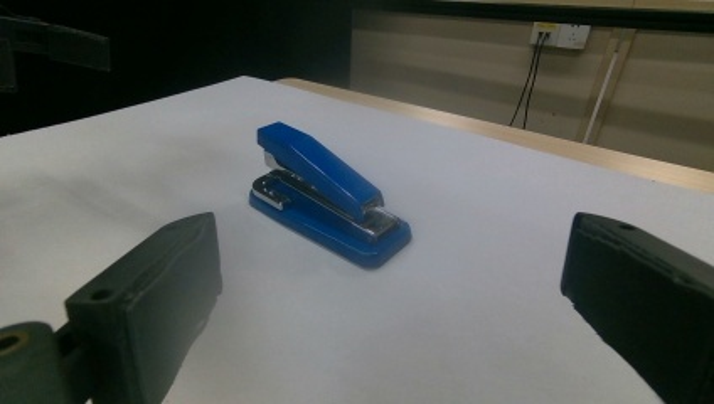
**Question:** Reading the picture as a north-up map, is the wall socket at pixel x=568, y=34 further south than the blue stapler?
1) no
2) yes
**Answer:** 1

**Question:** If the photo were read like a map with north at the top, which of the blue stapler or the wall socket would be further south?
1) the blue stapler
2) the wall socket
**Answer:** 1

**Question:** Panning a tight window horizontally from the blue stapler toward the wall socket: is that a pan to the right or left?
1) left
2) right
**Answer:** 2

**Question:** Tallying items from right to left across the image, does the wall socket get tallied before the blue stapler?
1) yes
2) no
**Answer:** 1

